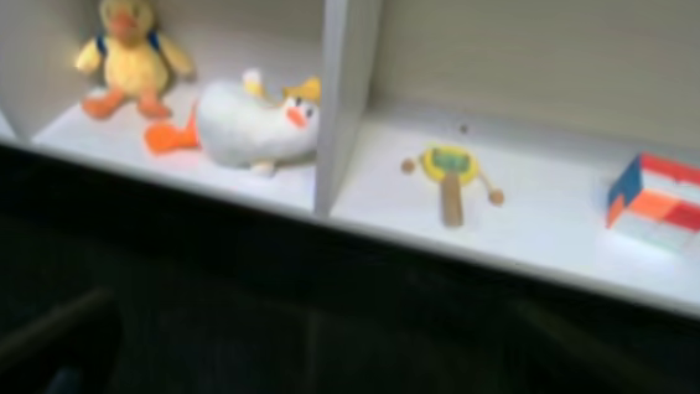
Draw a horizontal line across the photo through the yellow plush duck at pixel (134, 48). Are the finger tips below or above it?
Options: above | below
below
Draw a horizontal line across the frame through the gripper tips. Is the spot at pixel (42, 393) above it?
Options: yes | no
no
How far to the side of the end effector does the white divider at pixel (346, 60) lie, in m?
0.016 meters to the right
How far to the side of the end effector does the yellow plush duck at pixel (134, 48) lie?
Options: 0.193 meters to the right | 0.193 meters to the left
0.193 meters to the left
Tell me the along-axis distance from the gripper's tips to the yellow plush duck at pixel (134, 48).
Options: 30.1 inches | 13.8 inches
13.8 inches
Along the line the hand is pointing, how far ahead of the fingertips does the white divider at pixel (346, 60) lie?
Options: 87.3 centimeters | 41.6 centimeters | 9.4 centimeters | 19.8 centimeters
19.8 centimeters
